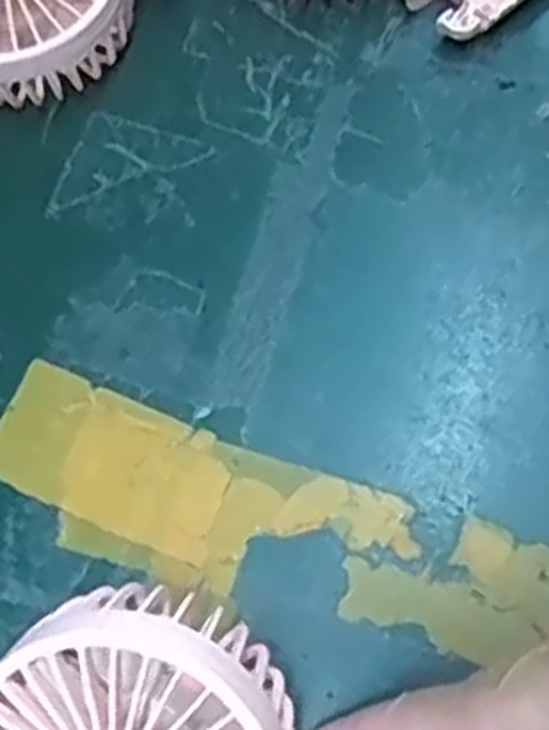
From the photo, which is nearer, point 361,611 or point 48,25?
point 361,611

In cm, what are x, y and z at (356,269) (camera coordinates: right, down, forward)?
(3.0, -3.6, 37.0)

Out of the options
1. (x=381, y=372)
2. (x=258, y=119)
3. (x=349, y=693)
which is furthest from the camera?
(x=258, y=119)

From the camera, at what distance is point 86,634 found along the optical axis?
0.258 meters

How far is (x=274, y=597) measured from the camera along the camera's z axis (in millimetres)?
334

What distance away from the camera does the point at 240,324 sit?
36.6cm

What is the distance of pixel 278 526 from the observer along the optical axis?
0.341 meters

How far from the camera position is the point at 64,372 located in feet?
1.199

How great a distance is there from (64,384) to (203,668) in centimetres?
14.1

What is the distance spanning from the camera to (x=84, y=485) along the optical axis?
35.1 cm

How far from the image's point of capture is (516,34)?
1.282ft

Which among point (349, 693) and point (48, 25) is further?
point (48, 25)

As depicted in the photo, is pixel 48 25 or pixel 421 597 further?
pixel 48 25

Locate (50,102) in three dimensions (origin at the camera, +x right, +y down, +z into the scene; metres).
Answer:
(-0.088, -0.104, 0.397)

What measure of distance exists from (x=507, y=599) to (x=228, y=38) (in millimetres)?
245

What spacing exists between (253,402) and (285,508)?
0.130ft

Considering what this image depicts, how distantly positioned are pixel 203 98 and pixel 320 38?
54mm

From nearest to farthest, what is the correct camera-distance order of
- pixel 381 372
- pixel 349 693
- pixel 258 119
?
1. pixel 349 693
2. pixel 381 372
3. pixel 258 119

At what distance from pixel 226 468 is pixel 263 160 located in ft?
0.400

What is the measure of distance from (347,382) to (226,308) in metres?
0.053

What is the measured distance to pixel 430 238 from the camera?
371mm

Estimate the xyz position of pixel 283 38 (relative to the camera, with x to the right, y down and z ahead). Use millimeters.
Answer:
(4, -133, 405)

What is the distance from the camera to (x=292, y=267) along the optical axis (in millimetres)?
371
